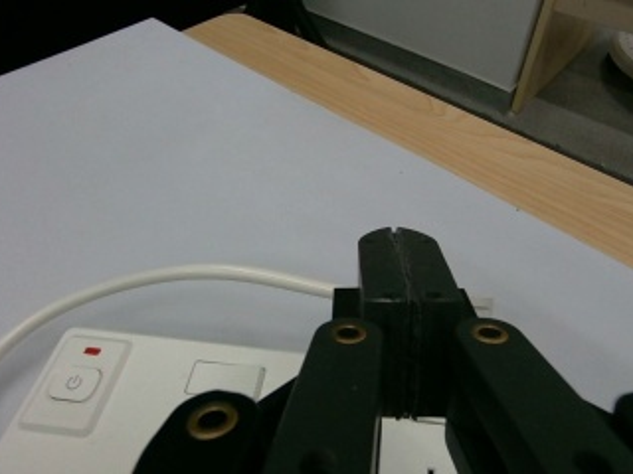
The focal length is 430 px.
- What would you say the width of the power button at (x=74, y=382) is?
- Edge to edge, the power button at (x=74, y=382) spans 0.5 in.
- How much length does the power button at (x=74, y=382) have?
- The maximum extent of the power button at (x=74, y=382) is roughly 0.7 in.
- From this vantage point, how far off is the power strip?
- The camera sees the power strip at a depth of 6.8 in.
